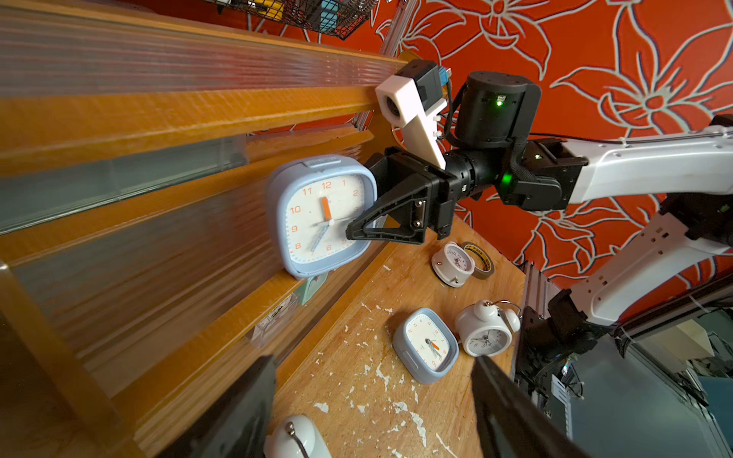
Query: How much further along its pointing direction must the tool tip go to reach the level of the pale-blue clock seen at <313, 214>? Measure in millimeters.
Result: 137
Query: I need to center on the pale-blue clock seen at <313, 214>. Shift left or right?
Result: left
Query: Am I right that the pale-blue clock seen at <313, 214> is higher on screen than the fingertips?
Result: yes
